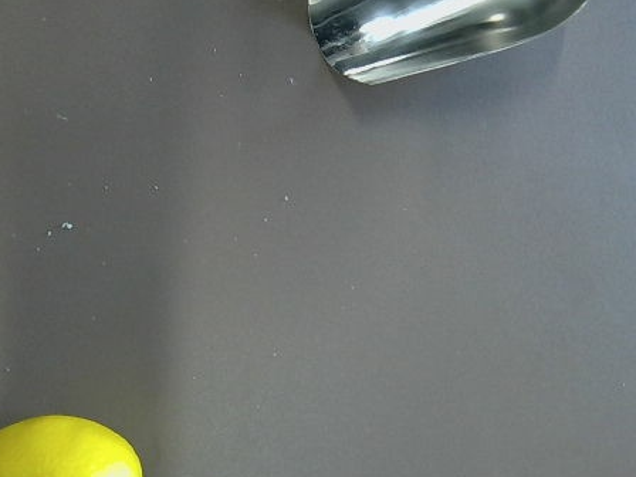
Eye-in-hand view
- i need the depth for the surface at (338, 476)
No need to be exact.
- 37 cm.
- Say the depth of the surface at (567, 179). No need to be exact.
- 36 cm.
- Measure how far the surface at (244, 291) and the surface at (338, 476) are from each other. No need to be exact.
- 12 cm.
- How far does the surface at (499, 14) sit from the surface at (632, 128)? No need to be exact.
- 10 cm.
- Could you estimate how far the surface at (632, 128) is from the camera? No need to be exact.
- 36 cm.
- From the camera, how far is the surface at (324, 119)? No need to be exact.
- 35 cm.
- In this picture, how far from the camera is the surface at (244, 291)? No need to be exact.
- 36 cm.
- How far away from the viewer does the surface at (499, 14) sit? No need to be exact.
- 33 cm.
